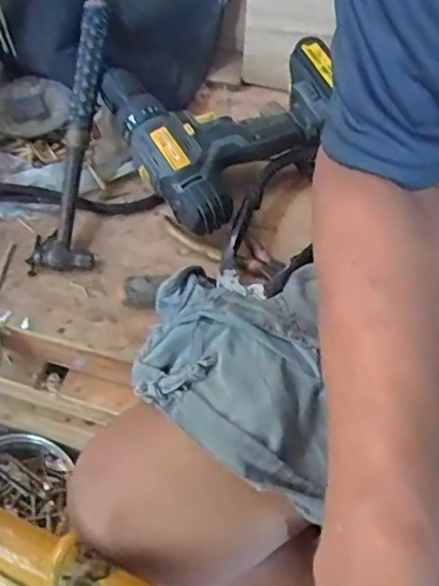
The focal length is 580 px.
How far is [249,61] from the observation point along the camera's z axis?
663 mm

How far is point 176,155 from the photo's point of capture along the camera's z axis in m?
0.524

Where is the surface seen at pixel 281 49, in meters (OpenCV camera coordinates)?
(0.071, -0.276, 0.655)

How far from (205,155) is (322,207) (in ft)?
0.849

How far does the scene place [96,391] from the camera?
0.547 m

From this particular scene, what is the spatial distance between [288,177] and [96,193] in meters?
0.195

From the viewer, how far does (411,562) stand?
0.216 m

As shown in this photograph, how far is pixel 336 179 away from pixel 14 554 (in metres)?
0.288

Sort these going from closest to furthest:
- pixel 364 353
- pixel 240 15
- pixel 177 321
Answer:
1. pixel 364 353
2. pixel 177 321
3. pixel 240 15

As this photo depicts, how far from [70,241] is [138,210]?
7.3 centimetres

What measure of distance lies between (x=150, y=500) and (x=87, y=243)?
0.908 ft

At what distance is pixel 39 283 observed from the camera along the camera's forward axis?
53.2cm

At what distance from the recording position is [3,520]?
36.2 centimetres

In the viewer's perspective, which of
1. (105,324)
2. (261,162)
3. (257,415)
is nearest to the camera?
(257,415)

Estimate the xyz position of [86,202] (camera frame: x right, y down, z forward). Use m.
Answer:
(-0.132, -0.090, 0.575)

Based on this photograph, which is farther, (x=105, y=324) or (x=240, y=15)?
(x=240, y=15)

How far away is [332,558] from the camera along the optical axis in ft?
0.780

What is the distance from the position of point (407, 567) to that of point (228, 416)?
0.149m

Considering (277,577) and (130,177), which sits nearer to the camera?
(277,577)

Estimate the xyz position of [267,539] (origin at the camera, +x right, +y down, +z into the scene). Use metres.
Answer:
(0.031, 0.159, 0.377)

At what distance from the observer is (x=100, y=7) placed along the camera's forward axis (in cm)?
61.6

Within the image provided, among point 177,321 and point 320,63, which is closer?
point 177,321

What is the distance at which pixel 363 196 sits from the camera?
28.5cm
